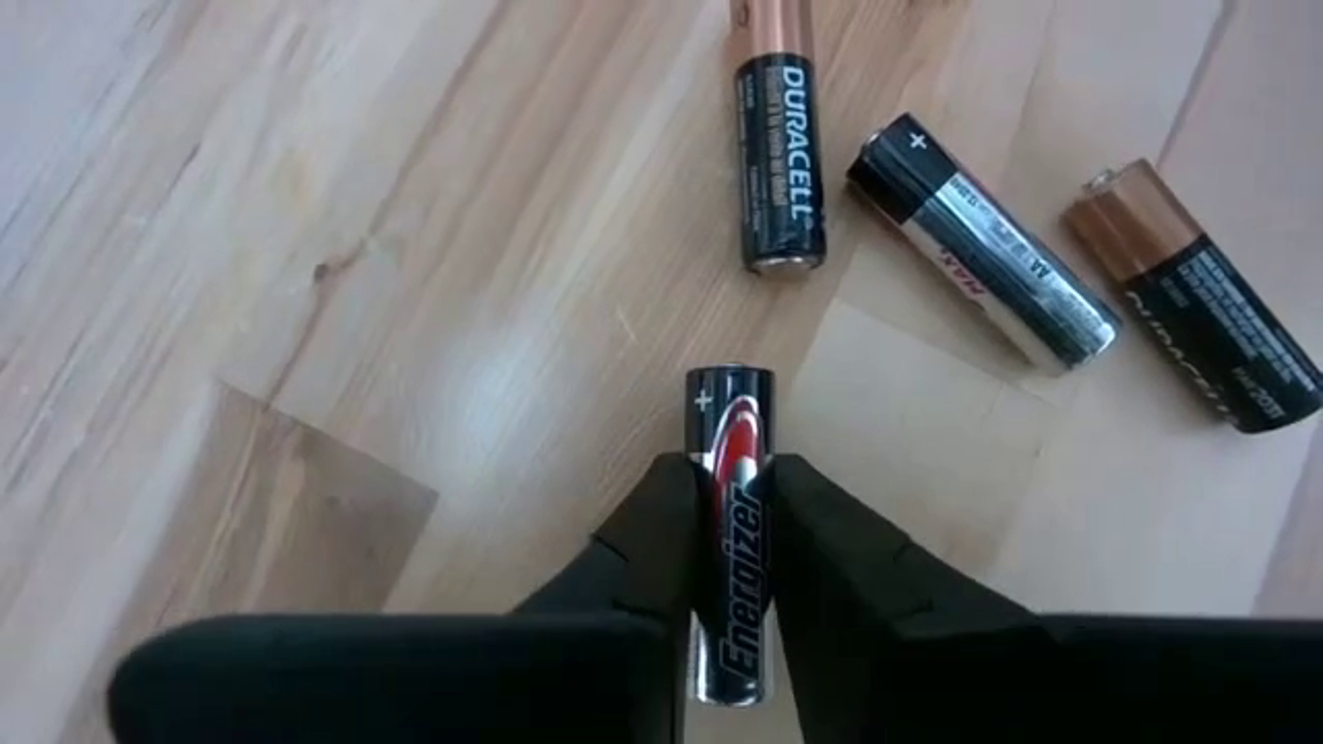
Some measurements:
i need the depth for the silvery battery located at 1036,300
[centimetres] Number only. 10.4
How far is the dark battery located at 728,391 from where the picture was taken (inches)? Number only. 3.8
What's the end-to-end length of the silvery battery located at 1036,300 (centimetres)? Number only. 4.8
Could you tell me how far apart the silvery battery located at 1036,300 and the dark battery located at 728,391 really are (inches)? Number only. 2.0
